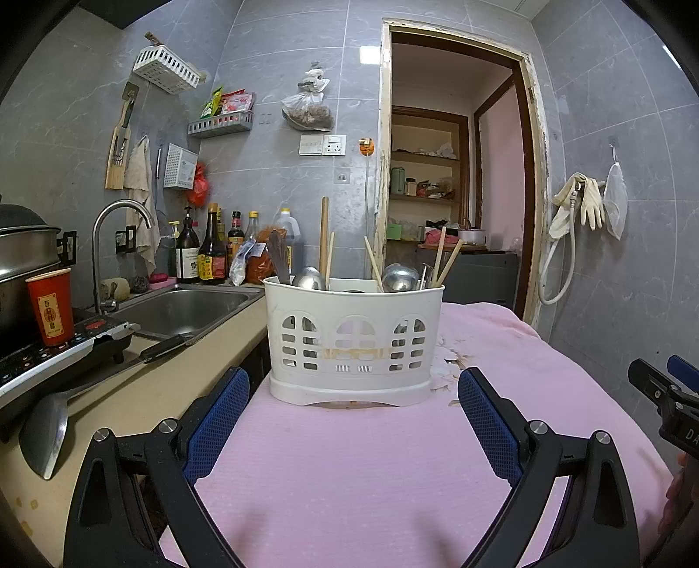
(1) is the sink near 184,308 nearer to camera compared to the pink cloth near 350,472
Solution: no
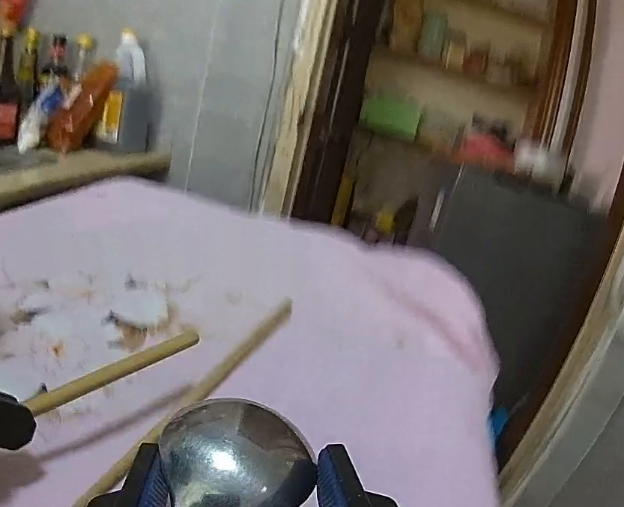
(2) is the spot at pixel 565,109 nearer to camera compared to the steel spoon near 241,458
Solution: no
